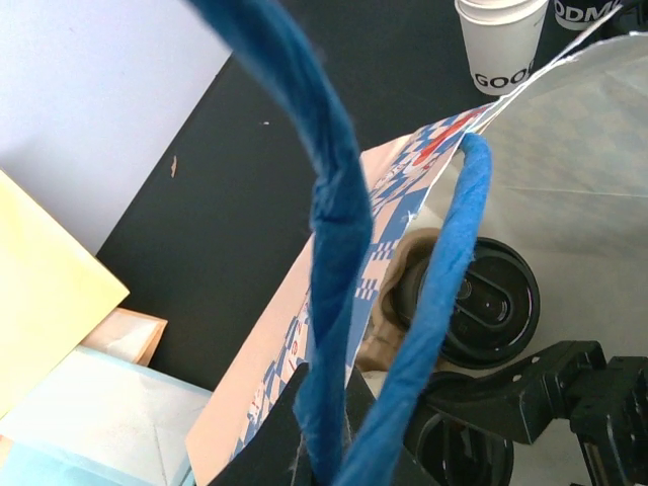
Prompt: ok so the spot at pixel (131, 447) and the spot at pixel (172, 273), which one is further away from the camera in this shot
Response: the spot at pixel (172, 273)

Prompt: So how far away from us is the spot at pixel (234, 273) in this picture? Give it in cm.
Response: 50 centimeters

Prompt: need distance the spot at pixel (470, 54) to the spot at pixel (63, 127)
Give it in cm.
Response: 52 centimeters

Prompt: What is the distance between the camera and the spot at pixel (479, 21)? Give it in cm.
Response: 37 centimeters

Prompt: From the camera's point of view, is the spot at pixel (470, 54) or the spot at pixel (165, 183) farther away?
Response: the spot at pixel (165, 183)

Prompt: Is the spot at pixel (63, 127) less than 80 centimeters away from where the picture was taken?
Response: yes

